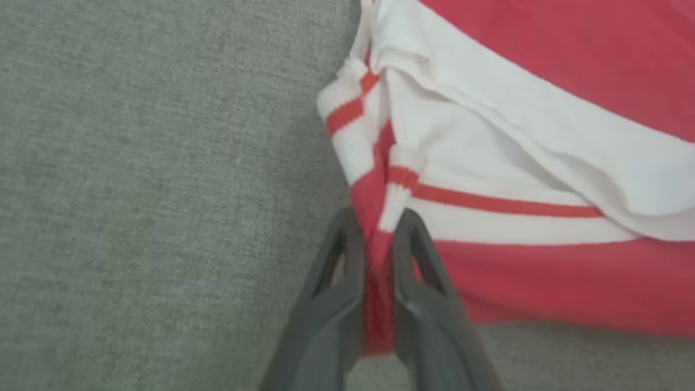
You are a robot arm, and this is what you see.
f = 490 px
the spot at (508, 60) depth:
17.9 cm
depth to the spot at (677, 204):
15.2 cm
the spot at (138, 225) camera depth:
10.8 cm
the spot at (55, 162) depth (from camera):
10.8 cm
straight-line distance the spot at (508, 60) to the spot at (138, 225):
13.9 cm
distant one of the spot at (320, 23), the spot at (273, 155):
The spot at (320, 23)
